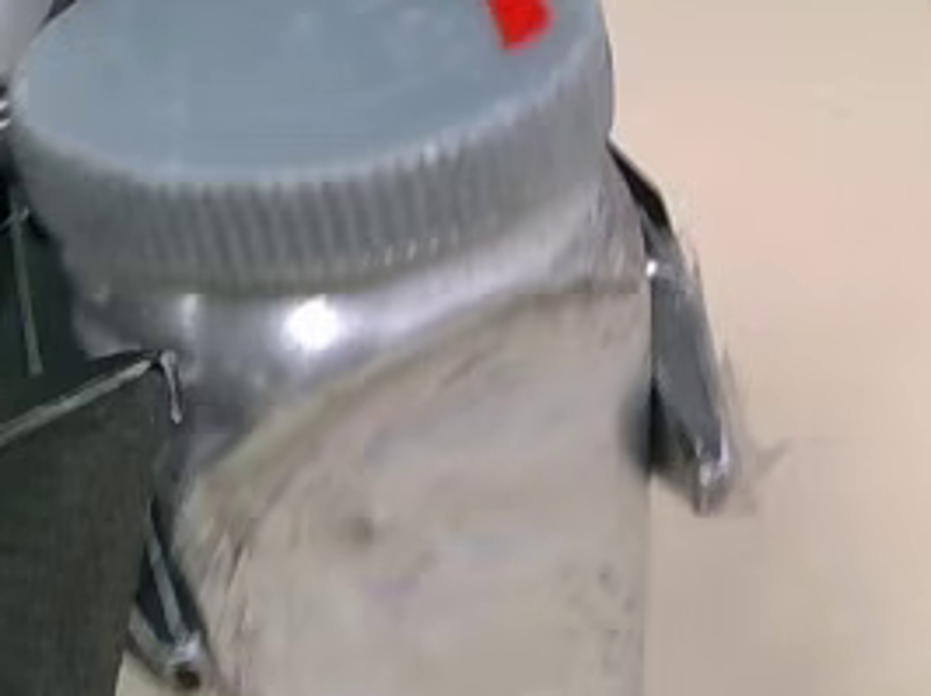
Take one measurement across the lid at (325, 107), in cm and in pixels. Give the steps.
True size ≈ 4.7 cm
Edge pixels: (19, 159), (606, 61)
Size in the image = √((606 − 19)² + (159 − 61)²) = 595 px
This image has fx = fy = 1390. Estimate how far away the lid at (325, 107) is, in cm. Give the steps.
Distance from the camera = focal length × true size ÷ size in the image = 1390 × 4.7 ÷ 595 = 11.0 cm
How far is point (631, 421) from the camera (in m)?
0.129
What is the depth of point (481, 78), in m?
0.109
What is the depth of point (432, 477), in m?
0.116
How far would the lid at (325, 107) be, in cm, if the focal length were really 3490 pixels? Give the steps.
Distance from the camera = focal length × true size ÷ size in the image = 3490 × 4.7 ÷ 595 = 27.6 cm
